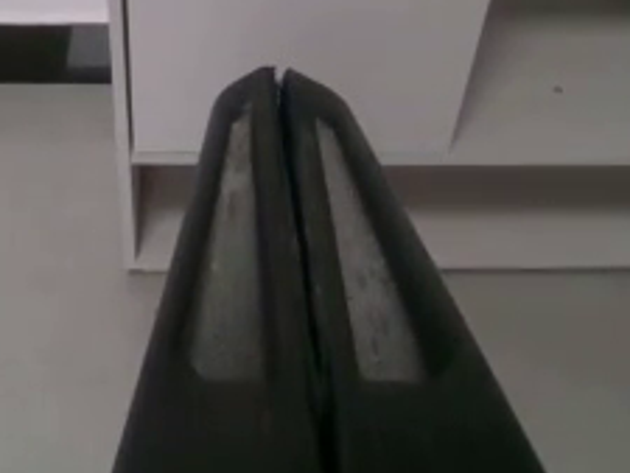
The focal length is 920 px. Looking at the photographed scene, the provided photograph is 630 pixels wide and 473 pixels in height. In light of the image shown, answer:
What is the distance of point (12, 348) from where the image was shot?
0.587 m

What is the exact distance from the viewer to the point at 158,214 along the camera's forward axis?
644mm

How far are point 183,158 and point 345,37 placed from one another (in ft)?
0.416

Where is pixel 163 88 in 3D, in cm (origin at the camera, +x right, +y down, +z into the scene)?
(-8.9, -8.6, 51.3)

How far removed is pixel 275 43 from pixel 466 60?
0.369 ft

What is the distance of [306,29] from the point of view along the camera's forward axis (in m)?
0.498

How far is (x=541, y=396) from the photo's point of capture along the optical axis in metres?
0.628

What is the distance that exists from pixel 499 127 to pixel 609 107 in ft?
0.267

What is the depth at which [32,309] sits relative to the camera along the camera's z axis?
1.995 ft

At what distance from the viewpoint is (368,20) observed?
19.68 inches

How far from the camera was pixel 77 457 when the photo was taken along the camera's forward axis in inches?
21.55

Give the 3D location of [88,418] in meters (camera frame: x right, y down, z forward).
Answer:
(-0.143, 0.113, 0.565)

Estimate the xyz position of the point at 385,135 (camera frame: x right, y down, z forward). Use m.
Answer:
(0.040, -0.063, 0.566)

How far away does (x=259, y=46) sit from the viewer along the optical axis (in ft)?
1.646

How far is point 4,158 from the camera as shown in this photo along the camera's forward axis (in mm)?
688

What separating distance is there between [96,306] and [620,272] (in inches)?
15.11
